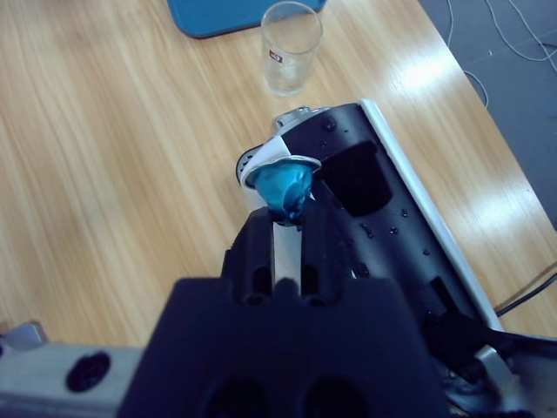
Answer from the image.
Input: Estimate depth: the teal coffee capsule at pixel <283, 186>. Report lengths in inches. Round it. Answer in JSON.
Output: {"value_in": 4}
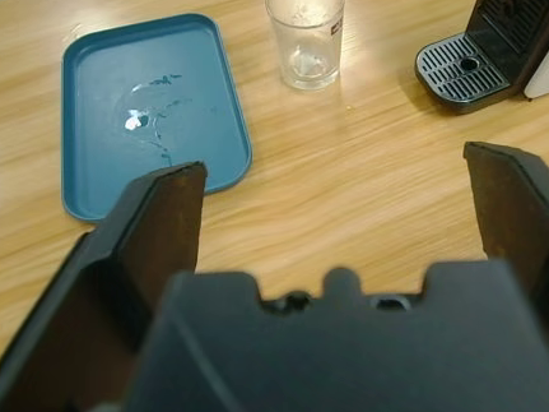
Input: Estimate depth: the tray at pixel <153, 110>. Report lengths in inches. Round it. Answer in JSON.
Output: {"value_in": 16}
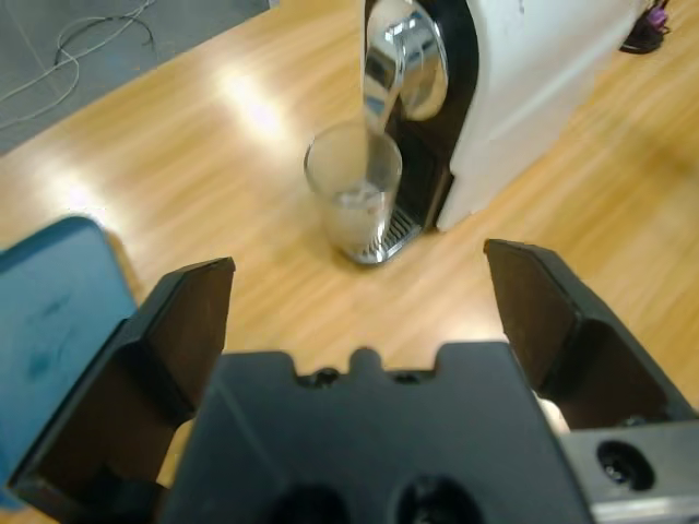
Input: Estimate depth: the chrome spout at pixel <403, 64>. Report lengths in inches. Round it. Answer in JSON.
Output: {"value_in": 7}
